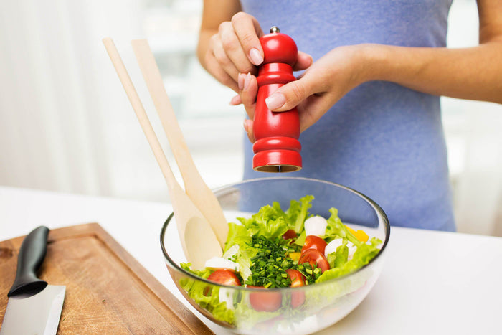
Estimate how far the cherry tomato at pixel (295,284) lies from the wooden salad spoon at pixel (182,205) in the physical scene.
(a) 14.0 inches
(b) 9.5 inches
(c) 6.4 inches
(c)
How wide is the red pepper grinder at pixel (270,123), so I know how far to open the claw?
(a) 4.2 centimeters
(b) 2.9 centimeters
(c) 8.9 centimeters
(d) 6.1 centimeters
(a)
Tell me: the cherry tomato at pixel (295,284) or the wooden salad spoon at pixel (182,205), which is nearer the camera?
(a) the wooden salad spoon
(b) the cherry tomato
(b)
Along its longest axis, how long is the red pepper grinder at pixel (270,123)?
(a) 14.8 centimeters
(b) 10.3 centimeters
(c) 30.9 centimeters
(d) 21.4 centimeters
(a)
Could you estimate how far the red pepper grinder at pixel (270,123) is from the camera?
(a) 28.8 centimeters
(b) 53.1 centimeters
(b)
